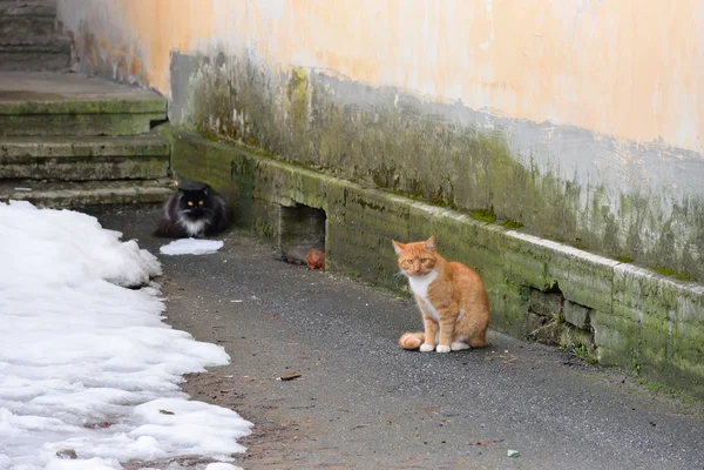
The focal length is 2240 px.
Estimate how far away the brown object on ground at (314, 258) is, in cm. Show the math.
Edge pixels: (315, 248), (315, 269)
True size: about 14.8 cm
Apparent size = 269 - 248 = 21 px
Distance from the camera = focal length * true size / apparent size = 2240 * 14.8 / 21 = 1578.7 cm
